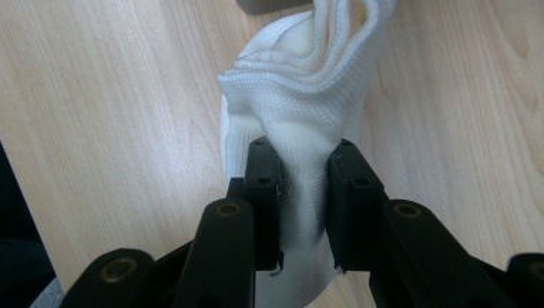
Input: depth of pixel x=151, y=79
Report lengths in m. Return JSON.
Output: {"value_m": 0.199}
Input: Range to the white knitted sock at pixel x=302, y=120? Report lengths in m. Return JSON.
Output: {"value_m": 0.091}
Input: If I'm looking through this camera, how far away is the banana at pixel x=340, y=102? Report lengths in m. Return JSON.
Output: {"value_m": null}
